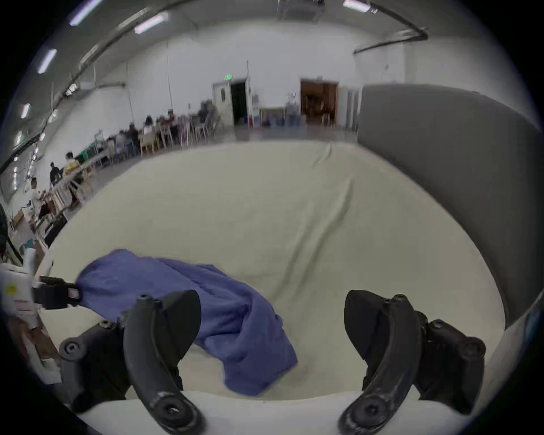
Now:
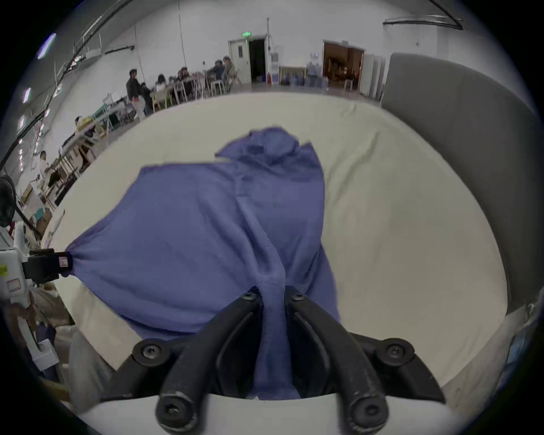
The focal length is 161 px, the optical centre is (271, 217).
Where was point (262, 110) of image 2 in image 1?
[234, 171]
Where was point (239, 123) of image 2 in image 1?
[208, 191]
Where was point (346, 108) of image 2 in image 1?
[321, 155]
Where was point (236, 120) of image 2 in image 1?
[205, 186]
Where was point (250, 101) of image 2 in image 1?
[224, 157]
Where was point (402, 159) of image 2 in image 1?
[382, 216]
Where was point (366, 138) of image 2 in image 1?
[342, 197]
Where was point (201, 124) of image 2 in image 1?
[172, 191]
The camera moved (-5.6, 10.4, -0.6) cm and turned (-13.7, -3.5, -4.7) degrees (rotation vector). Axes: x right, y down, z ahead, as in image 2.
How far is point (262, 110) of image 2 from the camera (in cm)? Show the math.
In image 1: (234, 171)
Lens distortion: too large to triangulate
Depth ≈ 57.4 cm
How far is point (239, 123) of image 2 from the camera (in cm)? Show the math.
In image 1: (208, 191)
Lens distortion: too large to triangulate
Depth ≈ 48.3 cm
